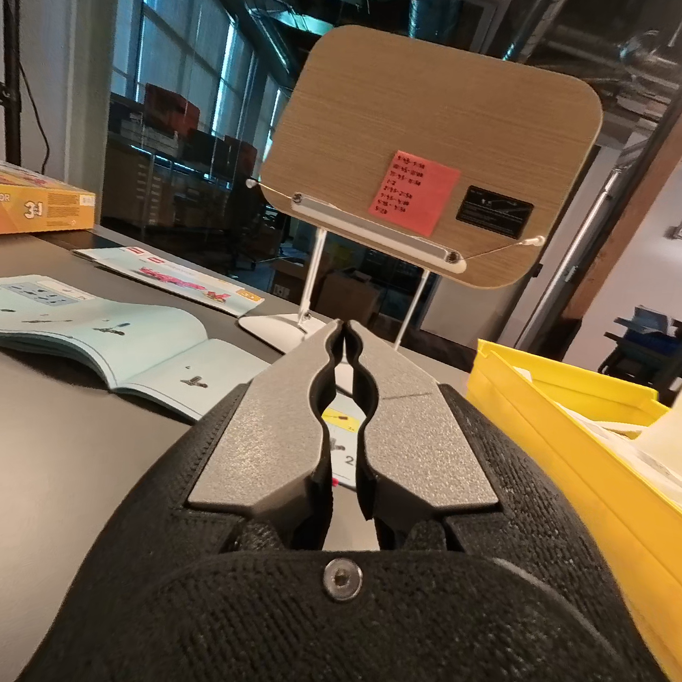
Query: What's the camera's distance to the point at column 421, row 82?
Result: From where the picture was taken, the point at column 421, row 82 is about 15.0 in away.
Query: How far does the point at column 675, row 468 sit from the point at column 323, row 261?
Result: The distance separating the point at column 323, row 261 and the point at column 675, row 468 is roughly 123.3 in.
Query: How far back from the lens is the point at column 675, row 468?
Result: The camera sees the point at column 675, row 468 at a depth of 8.9 in.
